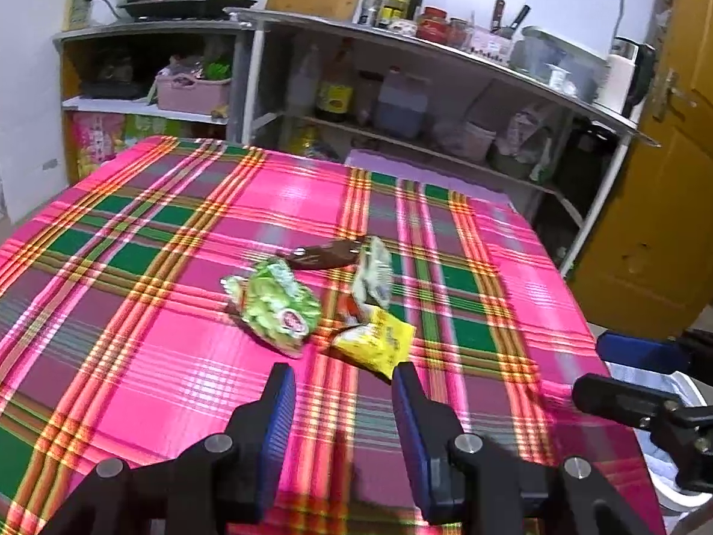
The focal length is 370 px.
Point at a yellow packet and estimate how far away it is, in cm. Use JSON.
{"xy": [379, 345], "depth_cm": 22.7}
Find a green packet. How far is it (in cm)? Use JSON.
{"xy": [278, 307], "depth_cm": 23.2}
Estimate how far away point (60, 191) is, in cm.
103.4
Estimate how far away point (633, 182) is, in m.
0.901
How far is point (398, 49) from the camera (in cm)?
104.1
